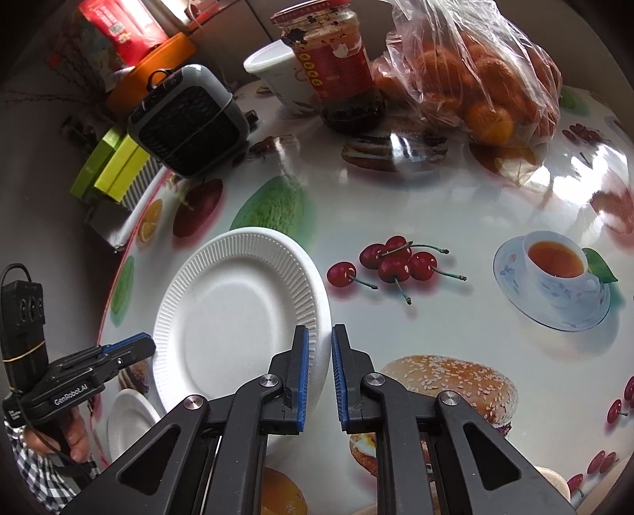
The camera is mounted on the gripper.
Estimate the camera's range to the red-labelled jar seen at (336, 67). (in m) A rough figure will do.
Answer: About 0.14m
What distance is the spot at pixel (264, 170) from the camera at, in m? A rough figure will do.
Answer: About 0.23m
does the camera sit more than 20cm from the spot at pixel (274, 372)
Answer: No
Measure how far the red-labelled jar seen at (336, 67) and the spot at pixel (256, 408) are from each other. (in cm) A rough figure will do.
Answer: About 22cm
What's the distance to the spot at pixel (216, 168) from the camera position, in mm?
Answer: About 272mm
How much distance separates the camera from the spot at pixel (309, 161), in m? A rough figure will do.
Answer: About 0.21m
